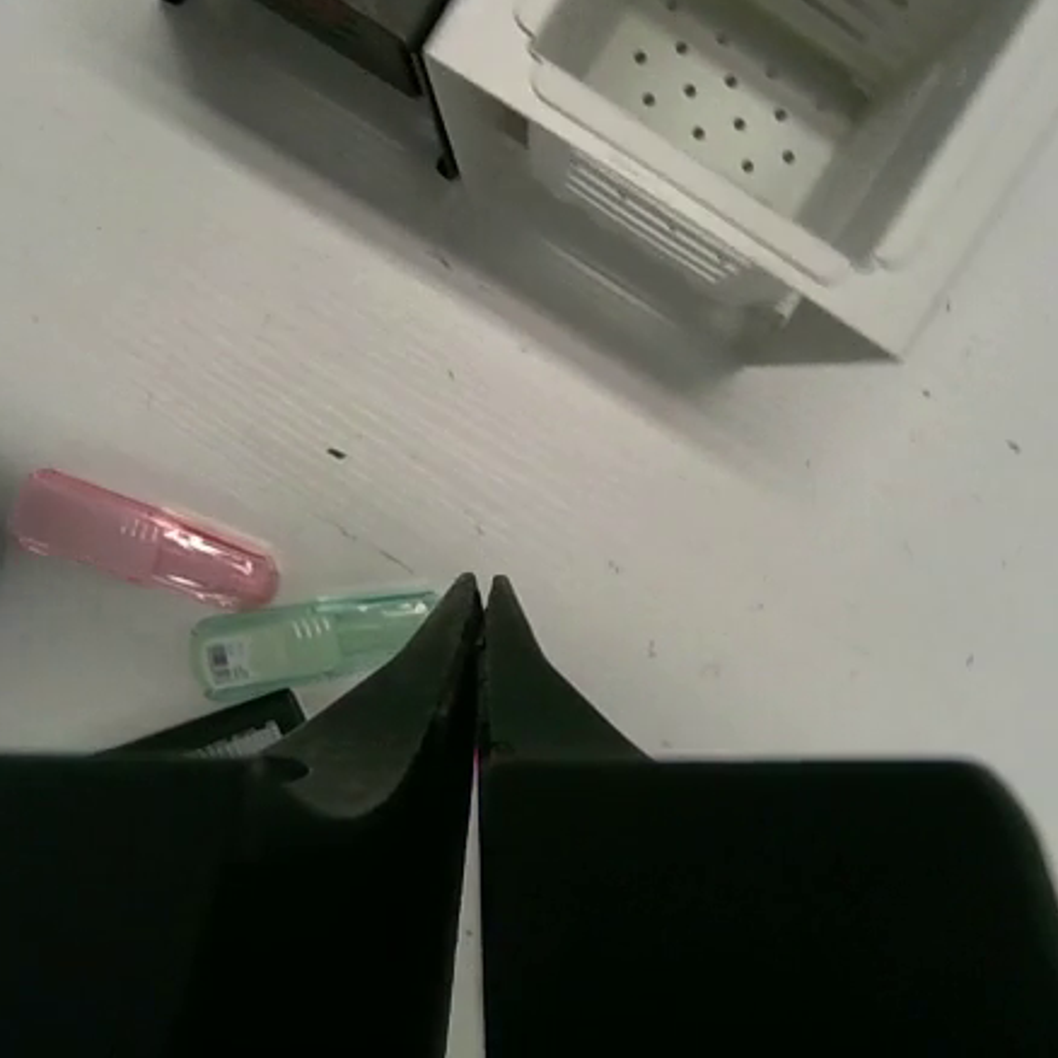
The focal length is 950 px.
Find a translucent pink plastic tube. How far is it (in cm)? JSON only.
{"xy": [73, 520], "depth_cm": 30.2}
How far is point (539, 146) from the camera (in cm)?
23.1
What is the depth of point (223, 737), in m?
0.311
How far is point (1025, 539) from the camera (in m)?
0.315
